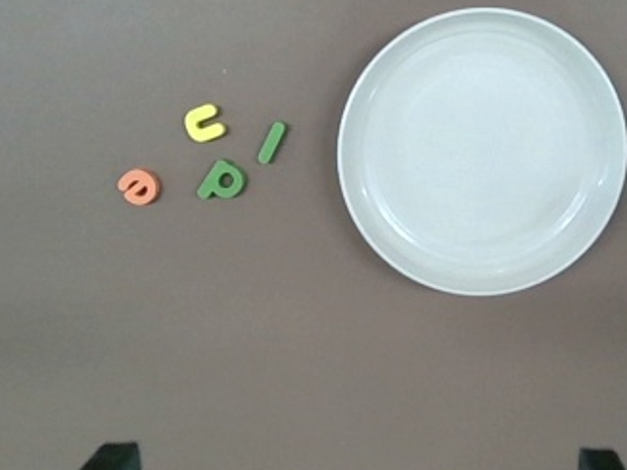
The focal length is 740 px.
Question: Camera distance of pixel [20, 329], in centimeters?
Answer: 60

Question: Can you tell how far pixel [108, 357] is from the camera, in centimeters?
Answer: 59

Question: Is pixel [365, 413] at less than 100 cm from the camera?
Answer: Yes

Question: Along the viewing direction, how far away is pixel [572, 426], in centimeters?
Answer: 56

Question: how far pixel [25, 225] from pixel [108, 357]
Report lengths in centimeters.
Answer: 12

Question: Camera-to-pixel [608, 396] range, in centimeters?
Answer: 55

